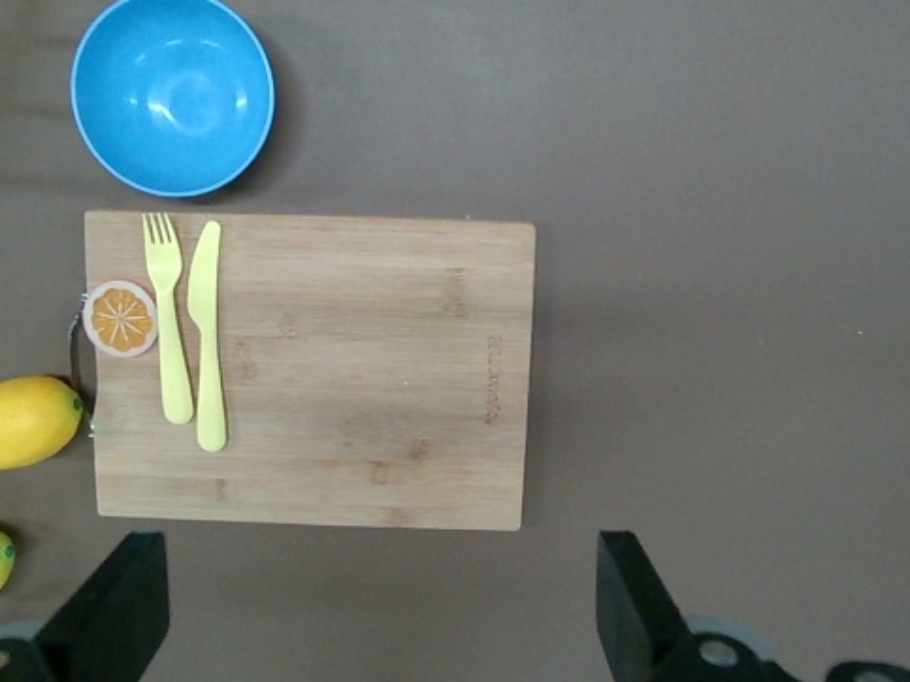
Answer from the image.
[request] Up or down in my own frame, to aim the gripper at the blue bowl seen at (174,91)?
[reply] In the gripper frame, the vertical direction toward the blue bowl seen at (174,91) is up.
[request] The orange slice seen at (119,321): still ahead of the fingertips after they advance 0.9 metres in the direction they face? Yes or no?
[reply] No.
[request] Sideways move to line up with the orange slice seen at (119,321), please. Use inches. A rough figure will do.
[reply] Maybe 9 inches to the left.
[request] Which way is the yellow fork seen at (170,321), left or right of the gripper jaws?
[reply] My answer: left.
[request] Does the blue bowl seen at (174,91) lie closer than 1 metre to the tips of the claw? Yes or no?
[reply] Yes.
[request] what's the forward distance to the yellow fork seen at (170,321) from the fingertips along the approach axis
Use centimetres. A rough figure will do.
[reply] The yellow fork seen at (170,321) is 37 centimetres ahead.
